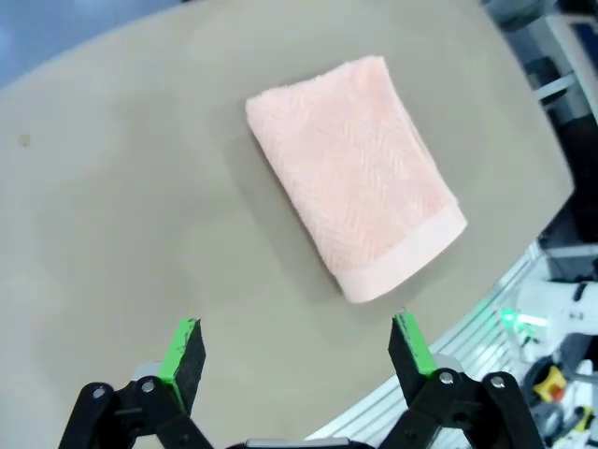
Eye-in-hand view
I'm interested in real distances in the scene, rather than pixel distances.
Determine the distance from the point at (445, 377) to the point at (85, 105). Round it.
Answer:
~0.45 meters
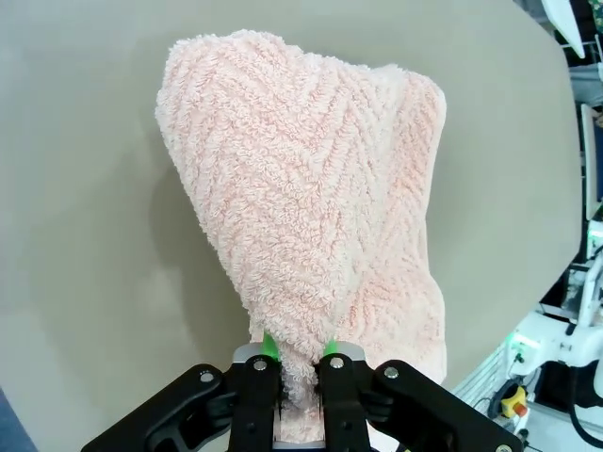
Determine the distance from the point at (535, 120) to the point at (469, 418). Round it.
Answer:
~0.61 meters
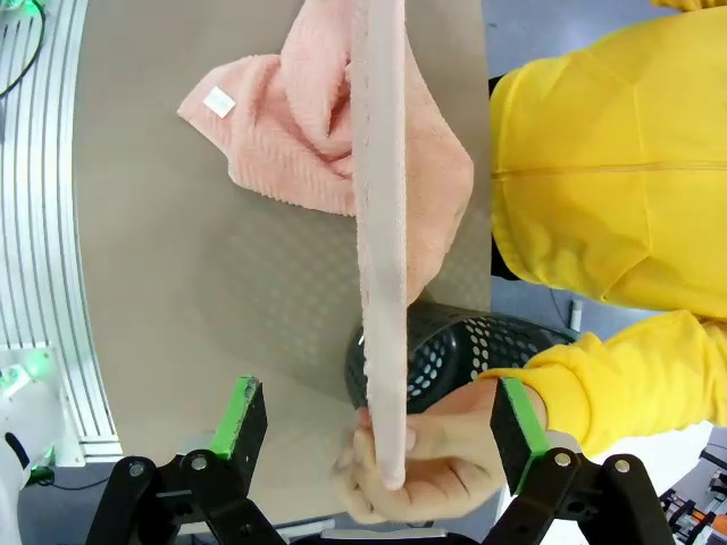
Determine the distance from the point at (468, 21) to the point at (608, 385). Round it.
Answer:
~0.58 meters
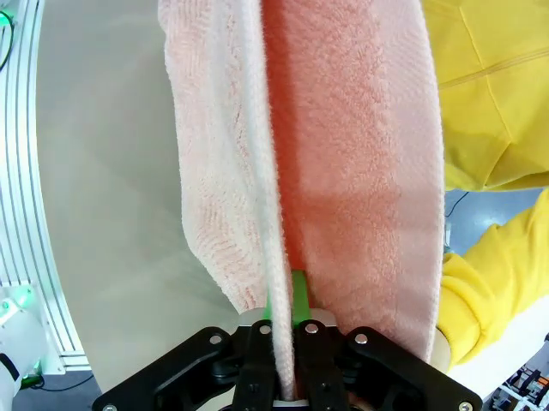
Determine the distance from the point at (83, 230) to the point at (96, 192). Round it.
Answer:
~0.07 meters
